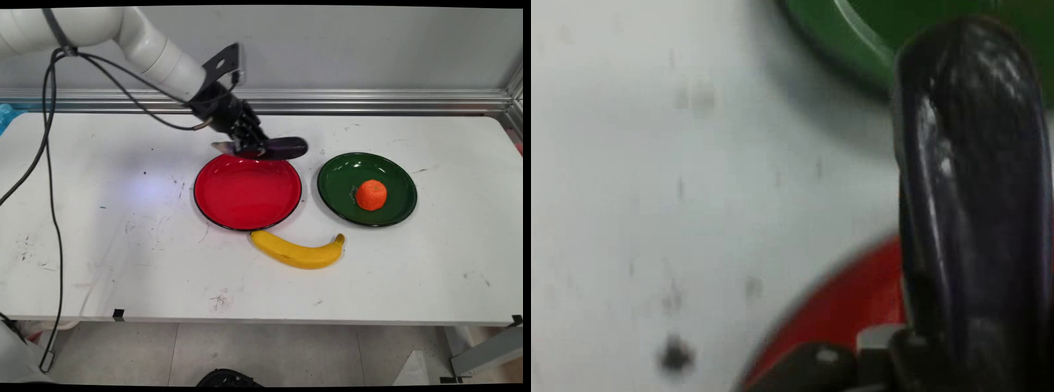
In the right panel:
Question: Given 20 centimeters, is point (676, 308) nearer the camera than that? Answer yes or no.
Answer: No.

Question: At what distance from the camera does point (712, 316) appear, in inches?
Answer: 13.6

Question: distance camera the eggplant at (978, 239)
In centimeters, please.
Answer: 15.6

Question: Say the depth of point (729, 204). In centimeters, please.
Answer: 36.2

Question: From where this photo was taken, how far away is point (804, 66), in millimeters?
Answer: 381

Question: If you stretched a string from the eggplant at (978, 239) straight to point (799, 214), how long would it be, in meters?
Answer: 0.202

